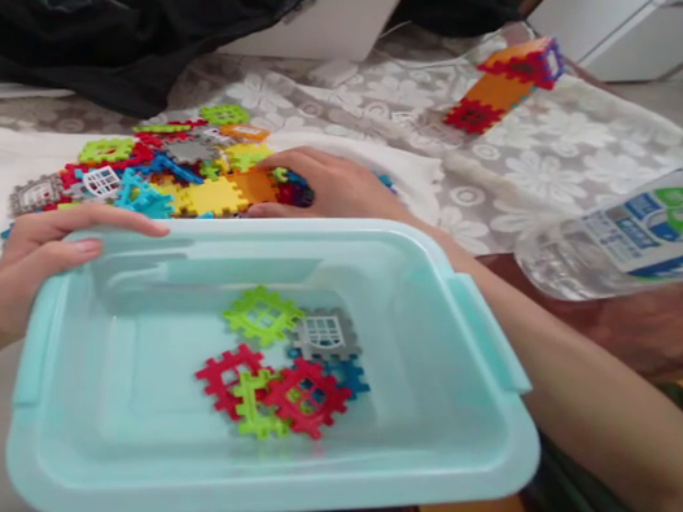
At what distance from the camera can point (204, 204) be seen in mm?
336

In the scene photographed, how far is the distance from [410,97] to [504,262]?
30.8 centimetres

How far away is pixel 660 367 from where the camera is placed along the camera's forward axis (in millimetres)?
469

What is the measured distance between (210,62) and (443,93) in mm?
326

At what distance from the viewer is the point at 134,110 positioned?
367 millimetres

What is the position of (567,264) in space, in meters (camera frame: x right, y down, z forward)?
(0.183, 0.004, 0.443)

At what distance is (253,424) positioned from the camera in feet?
1.009

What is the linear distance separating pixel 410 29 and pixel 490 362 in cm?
67.4

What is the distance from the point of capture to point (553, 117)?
2.087 feet

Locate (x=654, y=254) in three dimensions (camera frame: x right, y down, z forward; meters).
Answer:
(0.202, -0.008, 0.370)

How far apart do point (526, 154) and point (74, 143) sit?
524 millimetres

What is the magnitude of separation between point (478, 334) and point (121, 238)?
0.214 metres

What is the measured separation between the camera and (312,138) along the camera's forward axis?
465 mm

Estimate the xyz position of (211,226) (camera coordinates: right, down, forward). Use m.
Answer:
(-0.079, -0.023, 0.251)

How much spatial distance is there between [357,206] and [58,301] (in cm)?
24.1

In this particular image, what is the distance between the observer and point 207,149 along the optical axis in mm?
378

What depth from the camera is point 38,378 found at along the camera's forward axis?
17.7 cm

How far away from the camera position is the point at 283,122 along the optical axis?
48.5 centimetres
